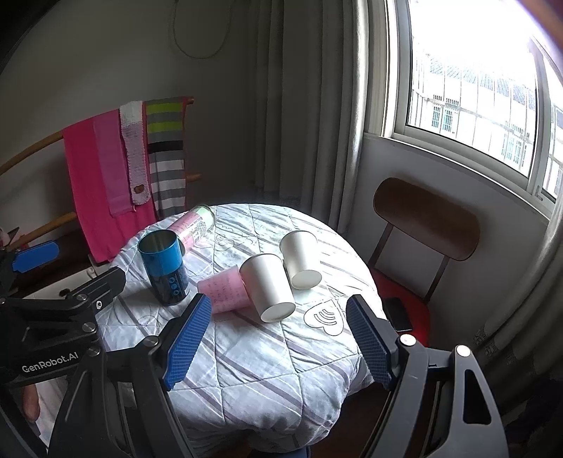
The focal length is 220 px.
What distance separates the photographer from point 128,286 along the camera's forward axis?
1.093 feet

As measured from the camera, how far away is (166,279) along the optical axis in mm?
288

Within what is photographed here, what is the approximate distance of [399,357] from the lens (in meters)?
0.07

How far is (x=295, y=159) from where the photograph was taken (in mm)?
1111

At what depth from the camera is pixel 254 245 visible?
1.527ft

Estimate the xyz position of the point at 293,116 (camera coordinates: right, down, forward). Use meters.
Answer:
(0.083, -0.655, 0.999)

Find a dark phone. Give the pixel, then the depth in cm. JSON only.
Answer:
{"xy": [399, 314], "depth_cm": 61.7}

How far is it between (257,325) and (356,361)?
153 millimetres

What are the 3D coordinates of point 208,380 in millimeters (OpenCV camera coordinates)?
(-85, 171, 219)

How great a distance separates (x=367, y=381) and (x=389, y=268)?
67.2cm

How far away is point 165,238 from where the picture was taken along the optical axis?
31.0 centimetres

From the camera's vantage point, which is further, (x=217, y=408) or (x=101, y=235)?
(x=101, y=235)

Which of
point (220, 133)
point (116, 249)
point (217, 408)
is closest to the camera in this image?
point (217, 408)

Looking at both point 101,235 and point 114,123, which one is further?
point 101,235

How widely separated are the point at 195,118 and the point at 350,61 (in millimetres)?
1038

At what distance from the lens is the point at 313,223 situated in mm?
550

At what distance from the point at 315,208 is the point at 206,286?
839 millimetres

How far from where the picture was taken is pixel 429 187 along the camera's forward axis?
0.66 m
